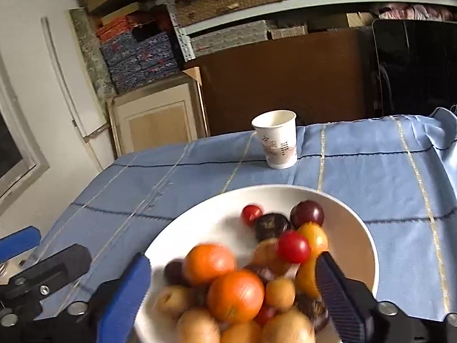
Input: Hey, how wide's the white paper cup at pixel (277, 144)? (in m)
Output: That'd be about 0.062 m.
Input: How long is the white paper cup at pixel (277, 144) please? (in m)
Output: 0.104 m, roughly.
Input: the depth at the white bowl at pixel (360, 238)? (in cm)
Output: Somewhere near 24.5 cm.
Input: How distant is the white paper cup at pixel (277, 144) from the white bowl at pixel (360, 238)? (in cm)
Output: It comes to 22.1 cm.
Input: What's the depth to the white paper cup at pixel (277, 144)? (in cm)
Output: Close to 41.9 cm.
